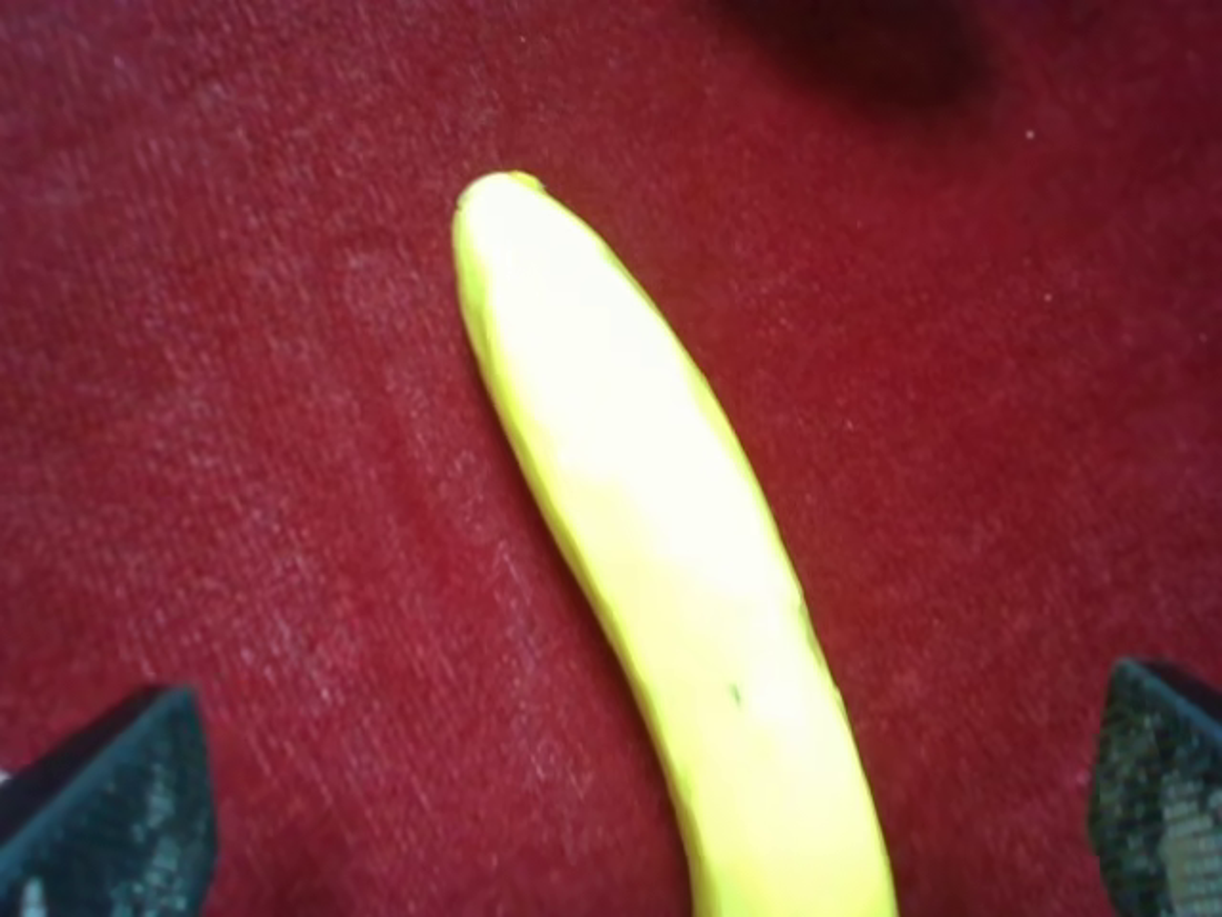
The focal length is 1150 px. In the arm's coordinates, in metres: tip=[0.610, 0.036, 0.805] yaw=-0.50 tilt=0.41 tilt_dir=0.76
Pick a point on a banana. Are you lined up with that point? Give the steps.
Banana: pixel (650, 554)
Where the gripper would land: (570, 637)
Offset right in the image: about 0.009 m
Offset up in the image: about 0.017 m
Image right, in the arm's axes = (cos(yaw), sin(yaw)) = (cos(-0.50), sin(-0.50)) = (0.878, -0.479)
Image up, in the arm's axes = (-sin(yaw), cos(yaw)) = (0.479, 0.878)
Move = offset right * image right + offset up * image up = 0.009 * (0.878, -0.479) + 0.017 * (0.479, 0.878) = (0.016, 0.011) m
New position = tip + move = (0.610, 0.036) + (0.016, 0.011) = (0.626, 0.047) m
Length of the move = sqrt(0.016^2 + 0.011^2) = 0.019 m
Lined up (within 0.02 m)? 0.019 < 0.02, so yes
